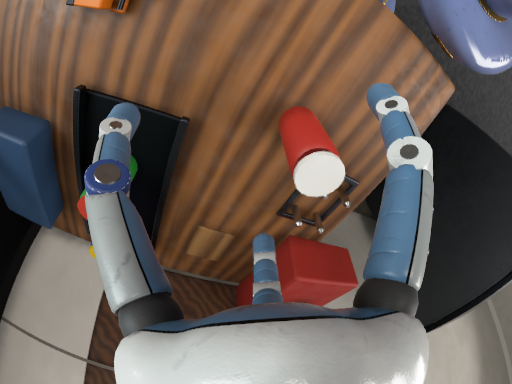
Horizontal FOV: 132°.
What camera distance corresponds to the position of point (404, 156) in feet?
0.21

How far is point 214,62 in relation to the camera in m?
0.28

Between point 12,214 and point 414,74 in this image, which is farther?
point 12,214

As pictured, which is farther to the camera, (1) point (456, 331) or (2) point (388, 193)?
(1) point (456, 331)

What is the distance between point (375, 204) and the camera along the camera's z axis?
1536 mm

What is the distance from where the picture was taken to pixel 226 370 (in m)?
0.02

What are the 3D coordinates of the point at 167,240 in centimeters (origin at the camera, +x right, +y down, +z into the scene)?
(-24.0, 13.1, 56.2)

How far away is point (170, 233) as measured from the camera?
540 mm

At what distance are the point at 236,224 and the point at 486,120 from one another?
7.250 feet

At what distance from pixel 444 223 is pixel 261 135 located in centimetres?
126.5

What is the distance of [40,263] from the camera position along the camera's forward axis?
43.3cm

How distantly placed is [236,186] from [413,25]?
4.330ft

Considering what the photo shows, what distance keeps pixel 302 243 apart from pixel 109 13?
0.62 m

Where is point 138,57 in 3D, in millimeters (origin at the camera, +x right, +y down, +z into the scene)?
(-175, -201, 259)

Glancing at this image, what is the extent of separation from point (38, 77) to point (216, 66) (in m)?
0.36

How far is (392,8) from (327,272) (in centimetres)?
101.5

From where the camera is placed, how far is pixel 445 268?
865mm

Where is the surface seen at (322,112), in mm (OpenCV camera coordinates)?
(109, -130, 338)

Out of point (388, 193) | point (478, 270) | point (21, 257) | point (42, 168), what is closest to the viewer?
point (388, 193)

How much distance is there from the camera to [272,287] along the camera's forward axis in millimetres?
133

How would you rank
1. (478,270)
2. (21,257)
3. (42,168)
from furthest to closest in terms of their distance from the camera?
(478,270) > (21,257) > (42,168)

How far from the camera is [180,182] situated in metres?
0.43
